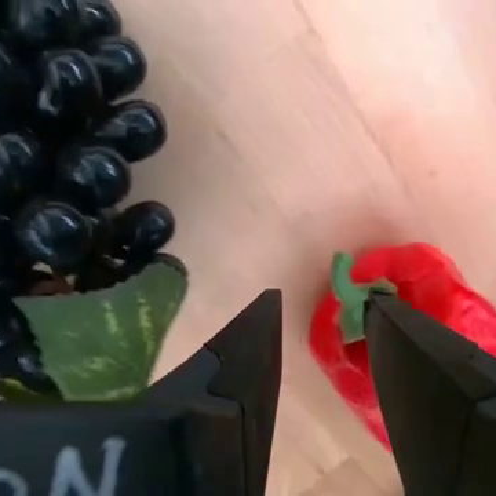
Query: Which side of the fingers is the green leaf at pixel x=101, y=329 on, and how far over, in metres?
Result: 0.055 m to the left
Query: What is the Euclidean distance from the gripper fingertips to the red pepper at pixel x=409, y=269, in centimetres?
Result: 6.0 cm
